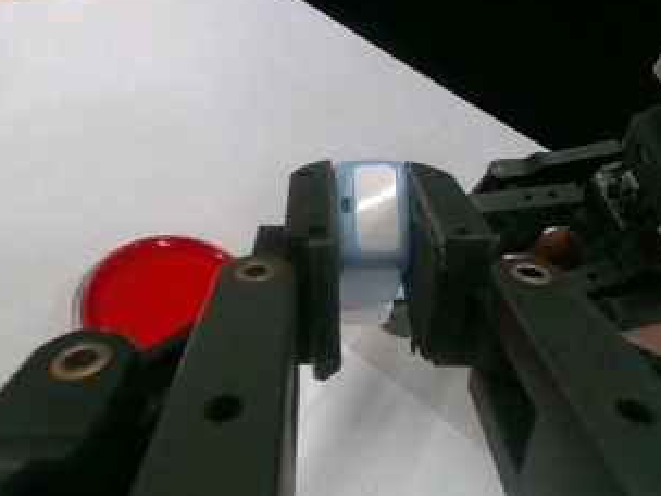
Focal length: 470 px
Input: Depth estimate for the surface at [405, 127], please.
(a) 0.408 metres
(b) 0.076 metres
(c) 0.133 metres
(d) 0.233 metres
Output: a
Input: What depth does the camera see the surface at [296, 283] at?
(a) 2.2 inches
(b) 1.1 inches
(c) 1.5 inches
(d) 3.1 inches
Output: d
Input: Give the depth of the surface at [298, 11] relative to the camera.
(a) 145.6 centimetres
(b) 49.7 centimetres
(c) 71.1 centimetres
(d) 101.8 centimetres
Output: b
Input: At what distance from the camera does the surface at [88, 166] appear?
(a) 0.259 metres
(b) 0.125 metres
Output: a
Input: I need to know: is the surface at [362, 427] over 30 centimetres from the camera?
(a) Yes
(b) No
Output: b
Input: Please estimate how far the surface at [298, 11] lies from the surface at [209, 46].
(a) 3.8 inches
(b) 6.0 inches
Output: b
